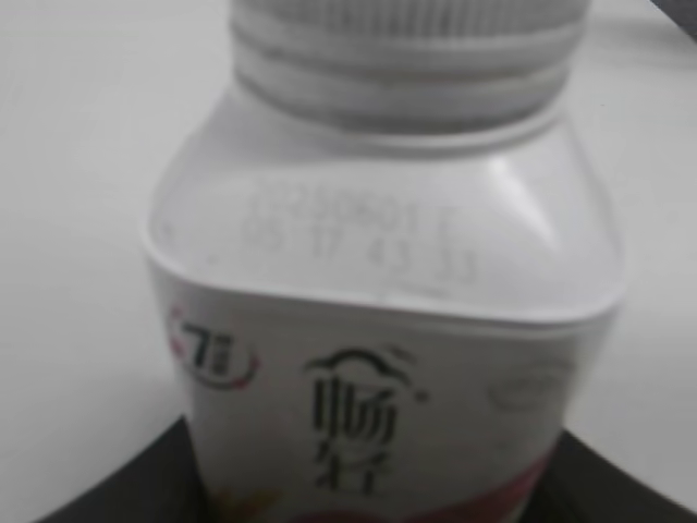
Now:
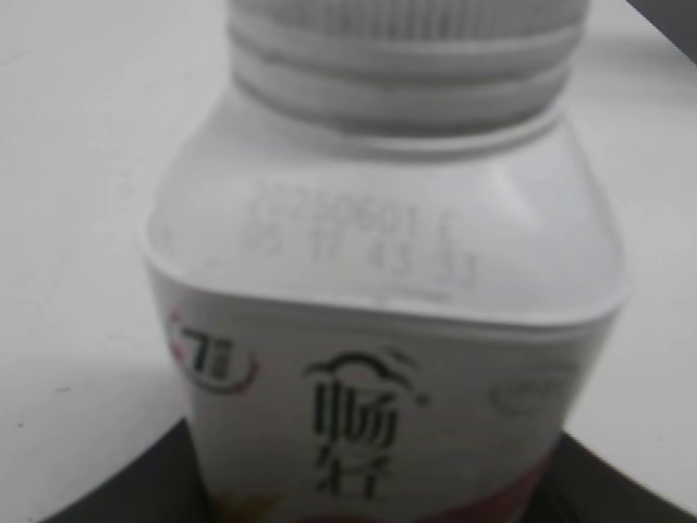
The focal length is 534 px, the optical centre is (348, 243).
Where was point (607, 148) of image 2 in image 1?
[611, 94]
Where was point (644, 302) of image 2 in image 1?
[628, 183]
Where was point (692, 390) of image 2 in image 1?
[656, 228]
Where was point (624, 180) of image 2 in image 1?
[622, 114]
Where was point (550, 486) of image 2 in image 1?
on the gripper
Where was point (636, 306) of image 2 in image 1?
[622, 185]
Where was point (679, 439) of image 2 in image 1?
[642, 250]
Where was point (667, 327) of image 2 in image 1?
[643, 196]
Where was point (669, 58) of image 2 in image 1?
[671, 35]
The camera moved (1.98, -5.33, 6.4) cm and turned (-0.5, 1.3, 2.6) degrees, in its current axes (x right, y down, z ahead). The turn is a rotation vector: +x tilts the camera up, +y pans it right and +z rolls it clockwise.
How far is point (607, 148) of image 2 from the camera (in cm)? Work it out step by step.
Same point in image 1: (611, 94)
Lens distortion: small
Without the rotation = (611, 94) rotated by (0.5, -1.3, -2.6) degrees = (590, 79)
Parallax in y = 79 - 148 = -69 px
Pixels from centre = 79 - 243 = -164 px
Depth = (focal length * move down - pixels from centre * move ahead) / parallax = (534 * (-5.33) - (-164) * 6.4) / (-69) = (-2846.22 - (-1049.6)) / (-69) = -1796.62 / (-69) = 26.0 cm
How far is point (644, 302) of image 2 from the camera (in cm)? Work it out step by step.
Same point in image 1: (628, 183)
Lens distortion: small
Without the rotation = (628, 183) rotated by (0.5, -1.3, -2.6) degrees = (610, 167)
Parallax in y = 167 - 302 = -135 px
Pixels from centre = 167 - 243 = -76 px
Depth = (focal length * move down - pixels from centre * move ahead) / parallax = (534 * (-5.33) - (-76) * 6.4) / (-135) = (-2846.22 - (-486.4)) / (-135) = -2359.82 / (-135) = 17.5 cm
